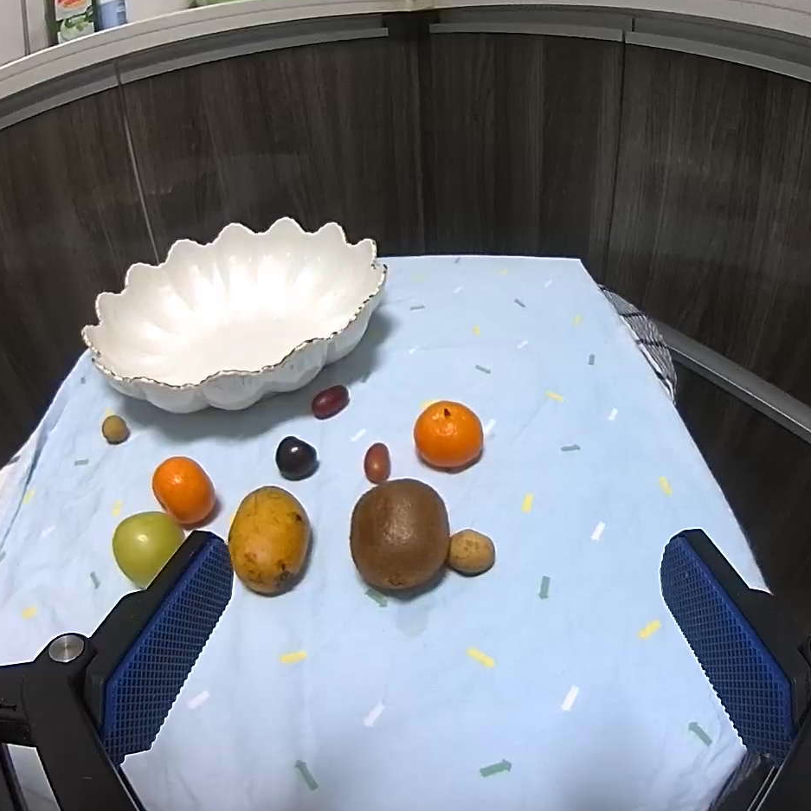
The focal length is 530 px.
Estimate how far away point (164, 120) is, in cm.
55.1
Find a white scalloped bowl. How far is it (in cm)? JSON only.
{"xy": [243, 317], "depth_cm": 52.6}
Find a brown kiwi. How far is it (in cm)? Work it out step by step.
Location: (396, 519)
Edges: (399, 479), (399, 589)
Apparent span = 589 − 479 = 110 px
Physical span ≈ 6.0 cm
Distance = focal length × physical span ÷ apparent span = 530 × 6.0 ÷ 110 = 28.9 cm
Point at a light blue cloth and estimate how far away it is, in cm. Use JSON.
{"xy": [358, 762], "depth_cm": 20.2}
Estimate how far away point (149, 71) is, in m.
0.503
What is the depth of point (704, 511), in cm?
30.8
